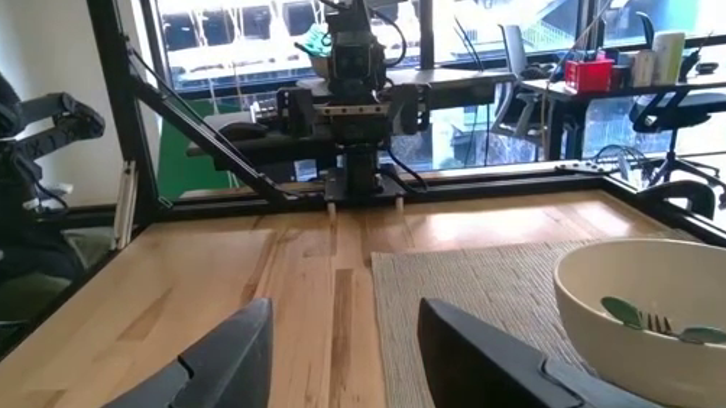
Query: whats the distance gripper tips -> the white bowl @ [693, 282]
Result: Approximately 37.5 centimetres.
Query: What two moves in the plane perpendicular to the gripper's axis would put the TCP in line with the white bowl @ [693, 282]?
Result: 28.2 centimetres right, then 10.1 centimetres down.
